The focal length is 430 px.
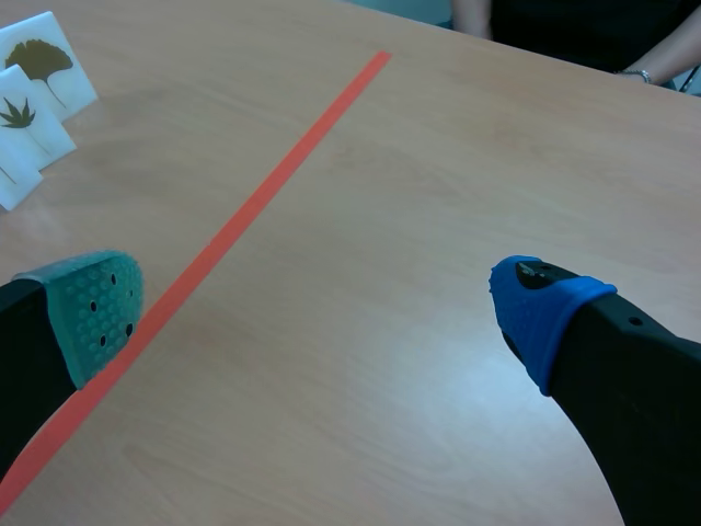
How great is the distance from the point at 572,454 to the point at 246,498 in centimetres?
22.7

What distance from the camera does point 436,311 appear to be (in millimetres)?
360

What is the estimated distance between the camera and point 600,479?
0.959 feet

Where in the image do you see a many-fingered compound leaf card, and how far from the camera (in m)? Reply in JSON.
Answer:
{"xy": [24, 119], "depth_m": 0.402}

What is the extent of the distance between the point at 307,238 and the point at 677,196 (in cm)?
38.3

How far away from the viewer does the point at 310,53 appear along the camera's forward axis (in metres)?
0.563

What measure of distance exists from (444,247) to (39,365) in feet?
1.125

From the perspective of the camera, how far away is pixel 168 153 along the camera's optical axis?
0.455 meters

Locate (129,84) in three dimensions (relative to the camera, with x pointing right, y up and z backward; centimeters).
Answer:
(-27.8, 21.6, -51.8)

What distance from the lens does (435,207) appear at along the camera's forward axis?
1.388ft

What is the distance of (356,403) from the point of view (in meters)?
0.318

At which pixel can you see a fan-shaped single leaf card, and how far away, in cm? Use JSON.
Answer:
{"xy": [43, 56], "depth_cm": 42.8}

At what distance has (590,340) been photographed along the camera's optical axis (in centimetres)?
8.1

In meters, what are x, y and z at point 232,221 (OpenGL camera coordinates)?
(-0.118, 0.037, -0.408)

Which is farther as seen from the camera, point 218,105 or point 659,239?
point 218,105

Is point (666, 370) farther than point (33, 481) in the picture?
No

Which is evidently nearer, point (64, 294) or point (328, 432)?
point (64, 294)

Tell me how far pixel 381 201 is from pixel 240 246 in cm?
14.3

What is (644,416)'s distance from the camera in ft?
0.226
